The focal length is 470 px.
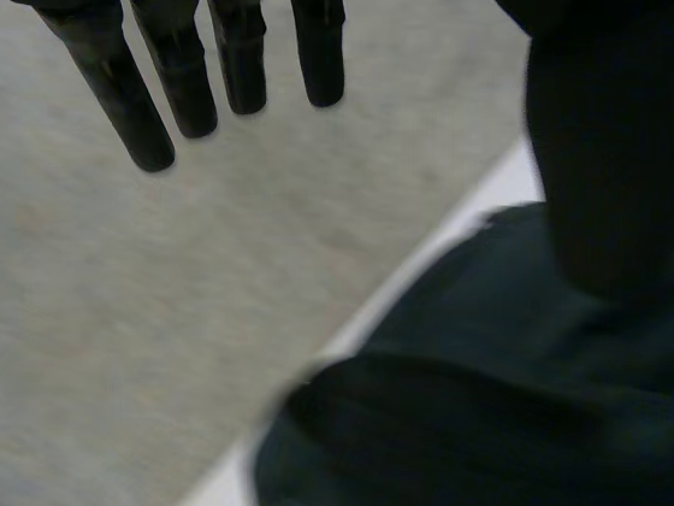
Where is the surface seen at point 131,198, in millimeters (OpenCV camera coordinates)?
(-273, -73, 619)

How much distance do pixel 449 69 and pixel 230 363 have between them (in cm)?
57.6

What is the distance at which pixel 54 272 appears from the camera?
0.589m

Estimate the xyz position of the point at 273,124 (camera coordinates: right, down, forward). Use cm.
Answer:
(-9.2, -18.6, 68.1)

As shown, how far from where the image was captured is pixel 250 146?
67.0 centimetres

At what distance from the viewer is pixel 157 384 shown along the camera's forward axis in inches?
24.74

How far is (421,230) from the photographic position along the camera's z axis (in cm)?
75.6

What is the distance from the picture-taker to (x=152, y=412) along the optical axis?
62.7 centimetres

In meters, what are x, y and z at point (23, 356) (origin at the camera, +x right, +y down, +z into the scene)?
(-0.393, 0.129, 0.578)

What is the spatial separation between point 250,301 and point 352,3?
1.568 feet

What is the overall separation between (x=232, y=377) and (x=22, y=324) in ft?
0.902

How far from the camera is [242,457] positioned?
61.5 cm

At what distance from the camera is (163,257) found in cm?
63.2

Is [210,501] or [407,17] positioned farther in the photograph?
[407,17]

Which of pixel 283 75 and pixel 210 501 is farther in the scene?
pixel 283 75

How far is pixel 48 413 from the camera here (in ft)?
1.925

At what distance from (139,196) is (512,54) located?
653 mm

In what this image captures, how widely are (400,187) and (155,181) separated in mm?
362

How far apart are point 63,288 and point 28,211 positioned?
0.106 metres

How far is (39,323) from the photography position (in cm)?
58.3

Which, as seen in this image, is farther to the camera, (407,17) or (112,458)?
(407,17)
